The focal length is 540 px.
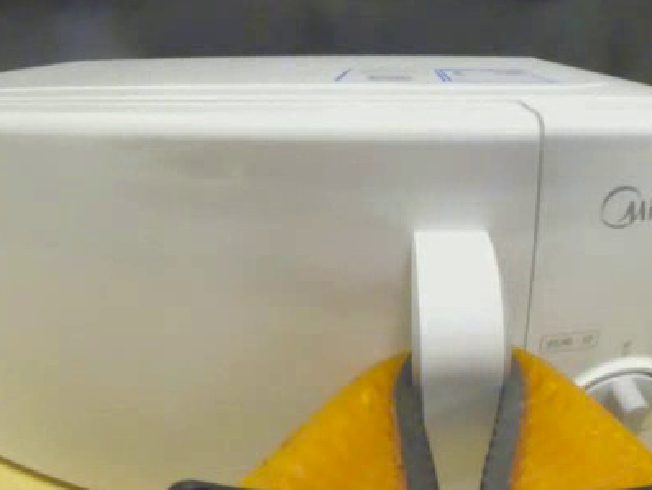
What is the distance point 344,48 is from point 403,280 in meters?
0.48

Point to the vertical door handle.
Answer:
(459, 309)

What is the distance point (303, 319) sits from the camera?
16.0 cm

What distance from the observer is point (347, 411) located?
5.00 inches

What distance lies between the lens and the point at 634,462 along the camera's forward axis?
9.1 cm

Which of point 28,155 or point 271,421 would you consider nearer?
point 28,155

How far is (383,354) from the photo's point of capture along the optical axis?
16.2 cm

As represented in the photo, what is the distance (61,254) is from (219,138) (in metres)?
0.08

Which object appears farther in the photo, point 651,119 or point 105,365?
point 105,365

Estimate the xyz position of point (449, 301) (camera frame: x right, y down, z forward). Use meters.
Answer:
(0.029, 0.016, 0.127)

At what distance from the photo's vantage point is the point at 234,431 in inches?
7.36

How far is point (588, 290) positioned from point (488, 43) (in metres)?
0.51

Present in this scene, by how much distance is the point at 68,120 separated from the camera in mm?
144

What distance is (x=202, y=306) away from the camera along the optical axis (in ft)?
0.53

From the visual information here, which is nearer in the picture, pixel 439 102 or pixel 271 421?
pixel 439 102

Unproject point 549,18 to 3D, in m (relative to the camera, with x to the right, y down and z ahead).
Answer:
(0.267, -0.307, 0.536)

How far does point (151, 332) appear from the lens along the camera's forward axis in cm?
17.0

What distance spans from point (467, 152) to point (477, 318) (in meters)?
0.05
